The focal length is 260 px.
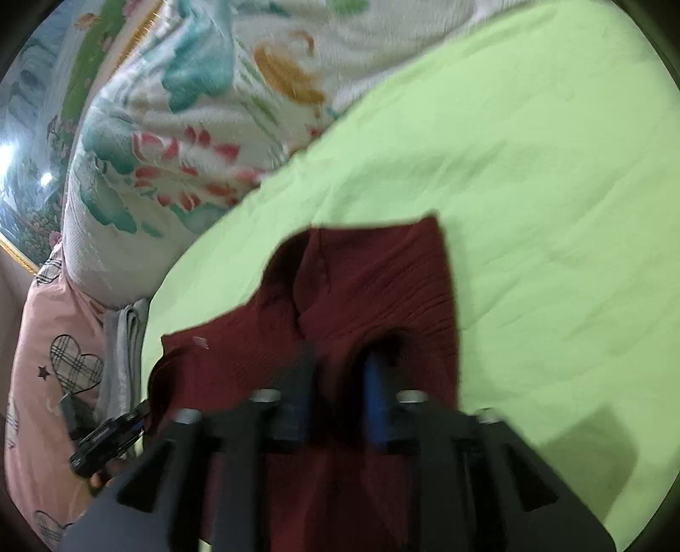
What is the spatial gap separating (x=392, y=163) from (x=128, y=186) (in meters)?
0.44

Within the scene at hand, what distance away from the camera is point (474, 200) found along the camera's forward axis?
138mm

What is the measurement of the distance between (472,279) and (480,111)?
0.14m

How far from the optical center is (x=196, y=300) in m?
0.37

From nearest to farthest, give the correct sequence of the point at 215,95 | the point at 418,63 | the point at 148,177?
the point at 418,63 < the point at 215,95 < the point at 148,177

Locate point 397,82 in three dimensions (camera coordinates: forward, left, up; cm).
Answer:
(24.6, -7.3, 24.3)

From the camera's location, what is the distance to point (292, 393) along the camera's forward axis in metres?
0.08

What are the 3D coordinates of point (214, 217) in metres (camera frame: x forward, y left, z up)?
(0.423, 0.219, 0.113)

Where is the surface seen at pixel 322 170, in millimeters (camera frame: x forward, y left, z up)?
(273, 16, 123)

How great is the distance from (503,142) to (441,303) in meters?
0.12

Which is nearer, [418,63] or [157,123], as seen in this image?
[418,63]

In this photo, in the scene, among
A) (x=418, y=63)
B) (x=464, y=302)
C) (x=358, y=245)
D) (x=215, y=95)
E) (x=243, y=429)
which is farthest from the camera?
(x=215, y=95)

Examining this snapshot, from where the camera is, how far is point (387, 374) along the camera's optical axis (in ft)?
0.30

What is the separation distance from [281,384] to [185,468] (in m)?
0.05

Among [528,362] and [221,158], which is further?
[221,158]

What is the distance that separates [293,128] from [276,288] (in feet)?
0.80

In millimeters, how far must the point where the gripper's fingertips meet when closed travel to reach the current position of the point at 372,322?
31

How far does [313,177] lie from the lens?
11.05 inches

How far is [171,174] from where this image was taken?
1.113 ft

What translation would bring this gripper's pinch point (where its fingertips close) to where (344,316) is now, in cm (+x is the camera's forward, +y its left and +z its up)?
(3.6, -0.3, 1.4)

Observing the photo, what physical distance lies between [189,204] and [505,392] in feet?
1.59

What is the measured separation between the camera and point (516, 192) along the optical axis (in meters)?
0.12

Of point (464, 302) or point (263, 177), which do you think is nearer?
point (464, 302)

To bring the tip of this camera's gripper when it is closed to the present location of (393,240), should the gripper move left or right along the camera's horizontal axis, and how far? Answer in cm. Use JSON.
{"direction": "right", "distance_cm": 3.5}

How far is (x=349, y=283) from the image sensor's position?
171 millimetres

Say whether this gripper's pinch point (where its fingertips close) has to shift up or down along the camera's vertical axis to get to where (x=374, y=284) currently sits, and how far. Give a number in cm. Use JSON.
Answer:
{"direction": "up", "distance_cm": 3.4}

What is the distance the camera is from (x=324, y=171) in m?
0.27
